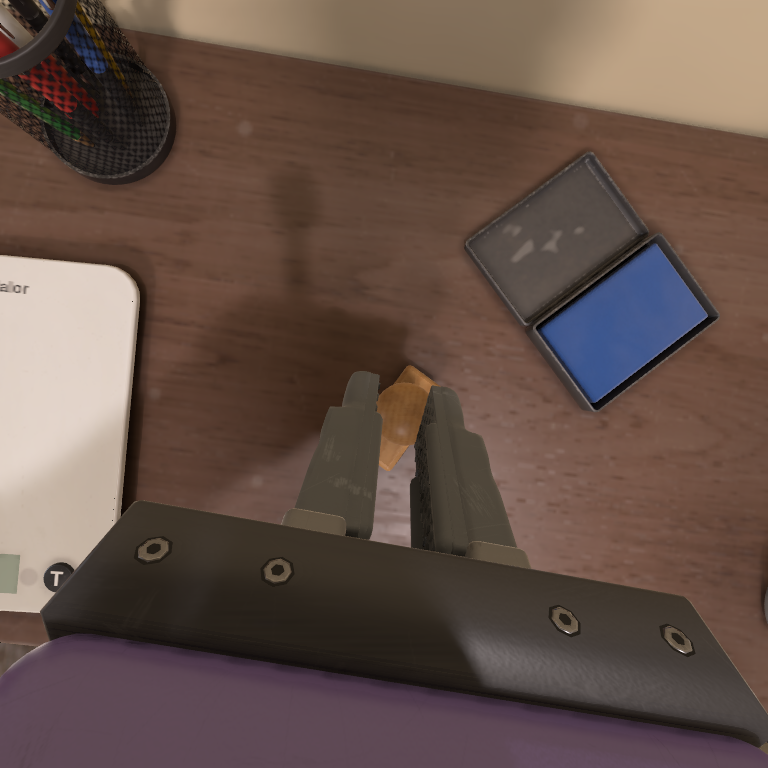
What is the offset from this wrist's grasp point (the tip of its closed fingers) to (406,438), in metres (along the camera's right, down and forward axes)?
(0.005, 0.015, 0.032)

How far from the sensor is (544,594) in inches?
2.45

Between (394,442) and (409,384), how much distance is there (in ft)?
0.095

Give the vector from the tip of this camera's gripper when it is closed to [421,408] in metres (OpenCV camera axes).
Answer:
(0.012, 0.001, 0.031)

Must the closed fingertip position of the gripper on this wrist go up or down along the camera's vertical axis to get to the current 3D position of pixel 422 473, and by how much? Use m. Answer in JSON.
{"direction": "down", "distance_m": 0.019}

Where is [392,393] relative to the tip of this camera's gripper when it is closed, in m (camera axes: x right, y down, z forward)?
(-0.001, -0.006, 0.034)

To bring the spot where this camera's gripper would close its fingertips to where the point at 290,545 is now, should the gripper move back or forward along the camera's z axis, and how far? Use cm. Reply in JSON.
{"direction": "back", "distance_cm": 9.2}

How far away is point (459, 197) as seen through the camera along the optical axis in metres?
0.274

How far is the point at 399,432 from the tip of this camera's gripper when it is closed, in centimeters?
3.3

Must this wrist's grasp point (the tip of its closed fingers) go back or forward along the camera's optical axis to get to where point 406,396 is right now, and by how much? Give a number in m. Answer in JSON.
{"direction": "forward", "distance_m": 0.032}

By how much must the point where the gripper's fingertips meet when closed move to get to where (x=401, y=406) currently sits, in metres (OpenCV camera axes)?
(0.003, 0.000, 0.029)

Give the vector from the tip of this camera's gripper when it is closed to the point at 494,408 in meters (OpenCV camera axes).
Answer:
(0.072, 0.007, 0.121)

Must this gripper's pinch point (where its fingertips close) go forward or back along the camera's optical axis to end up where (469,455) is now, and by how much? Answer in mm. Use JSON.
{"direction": "back", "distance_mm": 44}

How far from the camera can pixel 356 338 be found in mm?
270

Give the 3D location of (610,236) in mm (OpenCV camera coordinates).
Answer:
(159, -103, 275)

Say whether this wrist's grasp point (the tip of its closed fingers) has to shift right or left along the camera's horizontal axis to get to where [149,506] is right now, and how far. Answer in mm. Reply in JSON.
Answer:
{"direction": "left", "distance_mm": 43}

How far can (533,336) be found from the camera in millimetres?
265

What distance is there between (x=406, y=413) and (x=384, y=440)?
63 mm

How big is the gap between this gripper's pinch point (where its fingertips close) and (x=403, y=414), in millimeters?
28
